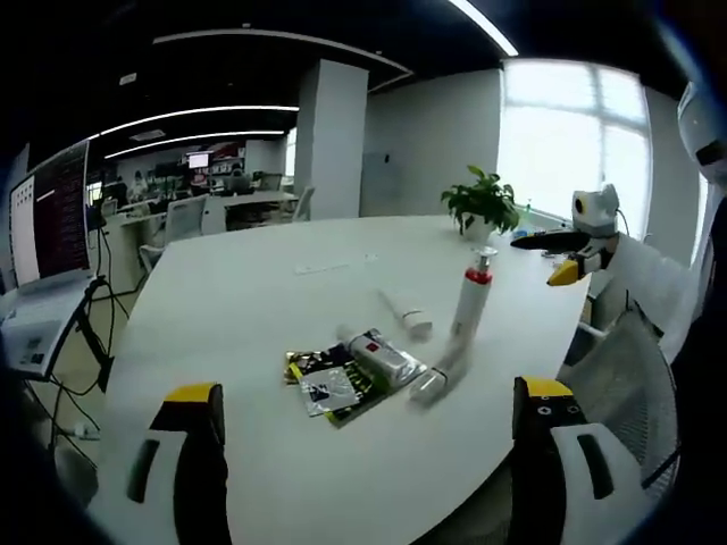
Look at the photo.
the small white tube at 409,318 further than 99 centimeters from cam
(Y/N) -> N
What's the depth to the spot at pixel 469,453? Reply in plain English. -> The camera is separated from the spot at pixel 469,453 by 19.4 centimeters.
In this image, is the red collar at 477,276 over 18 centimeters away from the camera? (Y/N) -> Y
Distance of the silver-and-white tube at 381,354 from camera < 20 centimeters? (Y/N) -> N
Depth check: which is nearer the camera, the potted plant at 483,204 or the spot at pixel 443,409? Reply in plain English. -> Comparing the potted plant at 483,204 and the spot at pixel 443,409, the smaller distance from the camera belongs to the spot at pixel 443,409.
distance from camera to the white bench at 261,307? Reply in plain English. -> In camera coordinates, the white bench at 261,307 has a depth of 44.7 centimeters.
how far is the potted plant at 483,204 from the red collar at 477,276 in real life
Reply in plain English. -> A string stretched from the red collar at 477,276 to the potted plant at 483,204 would measure 81.3 centimeters.
